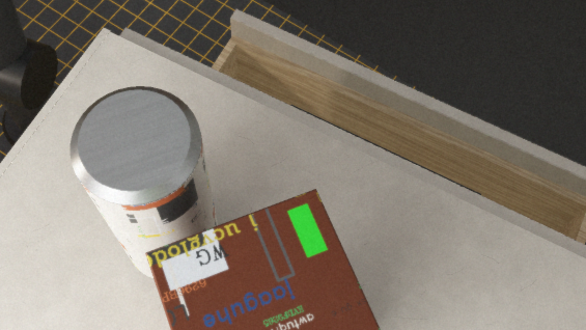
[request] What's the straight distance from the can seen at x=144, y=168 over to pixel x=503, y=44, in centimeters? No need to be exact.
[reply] 181 centimeters
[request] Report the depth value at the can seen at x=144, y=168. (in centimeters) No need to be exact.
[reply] 27 centimeters
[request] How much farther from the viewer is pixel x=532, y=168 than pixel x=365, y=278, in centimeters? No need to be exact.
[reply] 23 centimeters
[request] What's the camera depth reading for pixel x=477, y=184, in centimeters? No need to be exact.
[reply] 68 centimeters
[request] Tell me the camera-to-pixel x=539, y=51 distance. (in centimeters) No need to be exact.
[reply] 192 centimeters
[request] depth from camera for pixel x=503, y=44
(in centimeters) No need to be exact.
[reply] 193 centimeters
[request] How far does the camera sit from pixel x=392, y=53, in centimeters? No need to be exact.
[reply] 190 centimeters
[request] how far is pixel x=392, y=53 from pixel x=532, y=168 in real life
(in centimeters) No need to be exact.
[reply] 132 centimeters
